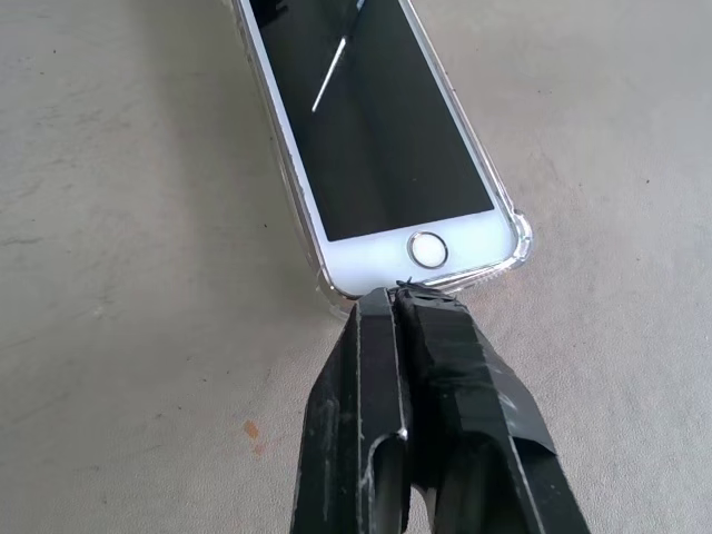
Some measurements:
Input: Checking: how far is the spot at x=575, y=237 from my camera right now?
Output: About 0.137 m from the camera.
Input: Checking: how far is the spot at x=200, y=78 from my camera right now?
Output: About 0.142 m from the camera.
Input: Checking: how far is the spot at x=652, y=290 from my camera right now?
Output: About 0.135 m from the camera.
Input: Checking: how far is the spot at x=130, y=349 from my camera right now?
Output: About 0.110 m from the camera.
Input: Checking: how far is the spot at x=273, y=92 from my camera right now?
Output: About 0.123 m from the camera.
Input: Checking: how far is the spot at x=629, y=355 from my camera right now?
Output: About 0.127 m from the camera.
